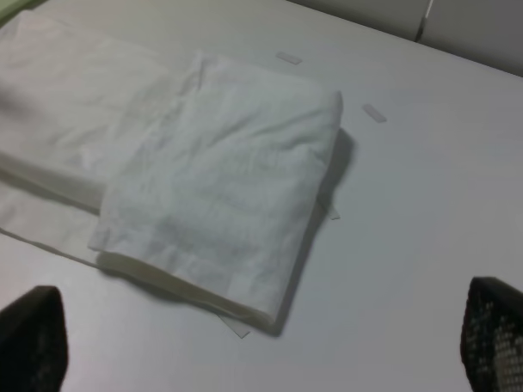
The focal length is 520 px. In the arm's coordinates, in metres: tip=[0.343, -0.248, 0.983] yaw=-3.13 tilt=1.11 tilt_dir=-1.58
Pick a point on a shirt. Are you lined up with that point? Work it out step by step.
Shirt: pixel (188, 169)
Where the gripper would land, going straight down: below the picture
Offset right in the picture ≈ -0.042 m
Offset up in the picture ≈ 0.214 m
Picture right, in the arm's axes = (cos(yaw), sin(yaw)) = (cos(-3.13), sin(-3.13)) = (-1.000, -0.012)
Picture up, in the arm's axes = (-sin(yaw), cos(yaw)) = (0.012, -1.000)
Move = offset right × picture right + offset up × picture up = -0.042 × (-1.000, -0.012) + 0.214 × (0.012, -1.000) = (0.045, -0.213) m
Target = tip + move = (0.343, -0.248) + (0.045, -0.213) = (0.388, -0.461) m
Length of the move = √(0.045² + (-0.213)²) = 0.218 m
Lined up (within 0.02 m)? 0.218 ≥ 0.02, so no
